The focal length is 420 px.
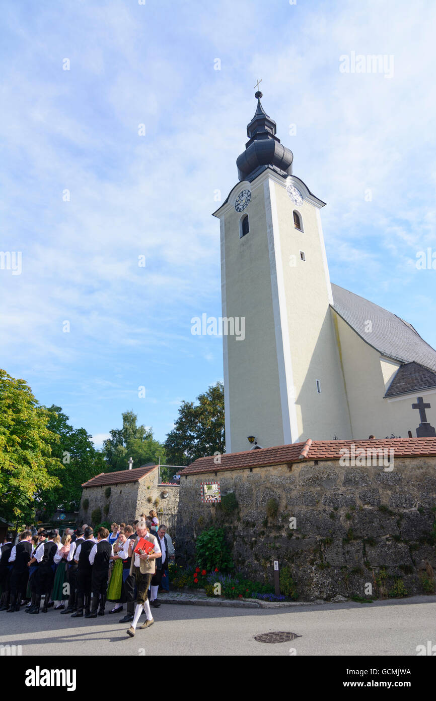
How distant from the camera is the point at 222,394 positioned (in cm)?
3103

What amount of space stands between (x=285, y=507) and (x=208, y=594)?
99.1 inches

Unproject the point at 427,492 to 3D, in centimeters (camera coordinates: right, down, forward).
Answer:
(404, 273, 801)

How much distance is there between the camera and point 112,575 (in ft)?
27.6

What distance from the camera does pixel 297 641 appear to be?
5.24 m

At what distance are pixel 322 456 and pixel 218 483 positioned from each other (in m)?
3.10

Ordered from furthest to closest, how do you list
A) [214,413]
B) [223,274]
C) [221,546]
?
1. [214,413]
2. [223,274]
3. [221,546]

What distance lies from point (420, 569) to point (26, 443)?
711 inches

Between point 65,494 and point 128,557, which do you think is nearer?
point 128,557

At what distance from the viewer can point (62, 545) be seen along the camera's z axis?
33.0ft

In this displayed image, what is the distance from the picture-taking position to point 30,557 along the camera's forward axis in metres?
10.1

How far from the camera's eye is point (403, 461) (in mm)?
8266

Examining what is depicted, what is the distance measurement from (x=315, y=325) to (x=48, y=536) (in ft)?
50.8

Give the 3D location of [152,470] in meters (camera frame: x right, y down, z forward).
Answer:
(-2.75, 5.01, 17.44)

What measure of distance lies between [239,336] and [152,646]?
17292 mm

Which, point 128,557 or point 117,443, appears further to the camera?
point 117,443

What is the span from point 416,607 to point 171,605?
4748 mm

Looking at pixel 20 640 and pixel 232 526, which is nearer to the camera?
pixel 20 640

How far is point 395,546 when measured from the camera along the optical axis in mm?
7633

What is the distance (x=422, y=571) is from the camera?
745 cm

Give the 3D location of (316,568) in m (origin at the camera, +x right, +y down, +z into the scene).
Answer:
(1.85, 4.08, 7.80)

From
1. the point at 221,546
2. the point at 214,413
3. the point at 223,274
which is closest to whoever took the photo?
the point at 221,546

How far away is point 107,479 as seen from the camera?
19.2 metres
